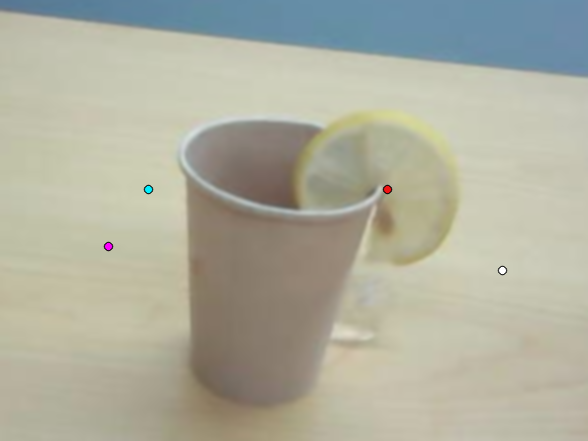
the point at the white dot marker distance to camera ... 0.438 m.
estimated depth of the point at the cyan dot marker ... 0.465 m.
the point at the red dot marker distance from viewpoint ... 0.299 m.
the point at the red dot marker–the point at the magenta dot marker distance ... 0.168 m.
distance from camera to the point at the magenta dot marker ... 0.411 m.
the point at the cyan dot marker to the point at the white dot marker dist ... 0.191 m.
